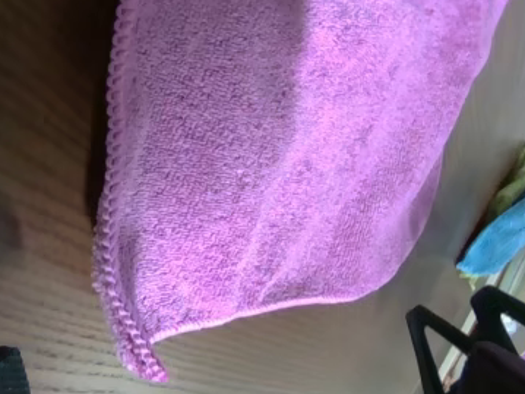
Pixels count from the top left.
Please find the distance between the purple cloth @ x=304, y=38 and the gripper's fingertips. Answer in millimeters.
111 millimeters
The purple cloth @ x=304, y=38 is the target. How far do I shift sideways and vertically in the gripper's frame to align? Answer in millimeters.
right by 24 millimeters / up by 50 millimeters
